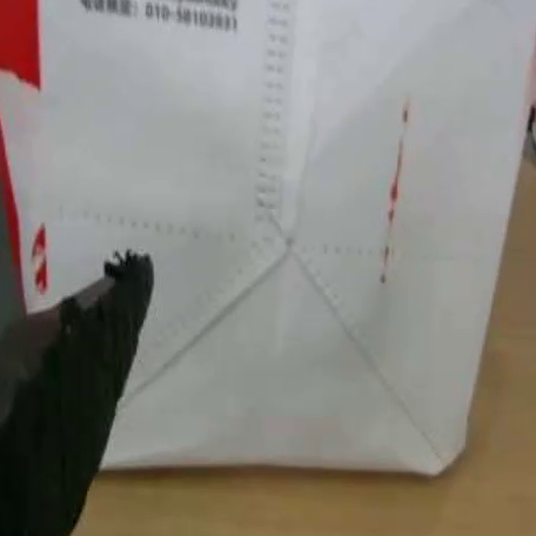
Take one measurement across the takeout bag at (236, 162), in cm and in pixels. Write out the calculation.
Real size ≈ 21.8 cm
Edges: (2, 162), (518, 162)
Size in pixels = 518 − 2 = 516 px
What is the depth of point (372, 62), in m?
0.222
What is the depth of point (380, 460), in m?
0.289
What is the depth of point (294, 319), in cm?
25.1
